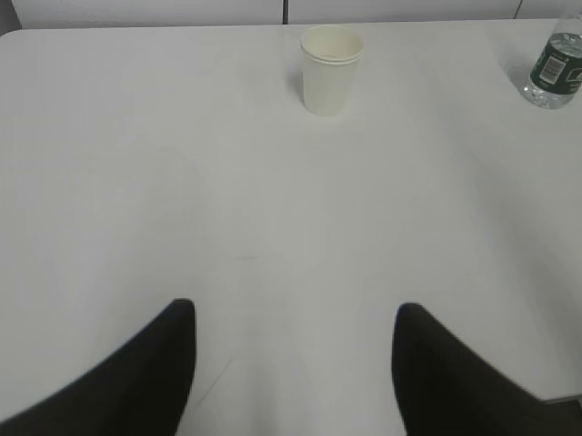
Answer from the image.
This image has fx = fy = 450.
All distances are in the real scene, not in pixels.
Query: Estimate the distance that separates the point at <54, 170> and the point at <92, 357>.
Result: Somewhere around 21.7 centimetres.
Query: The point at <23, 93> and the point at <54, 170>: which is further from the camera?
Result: Looks like the point at <23, 93>.
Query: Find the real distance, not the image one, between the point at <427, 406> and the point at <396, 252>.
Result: The distance is about 32.9 centimetres.
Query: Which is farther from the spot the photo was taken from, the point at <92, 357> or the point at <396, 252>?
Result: It would be the point at <396, 252>.
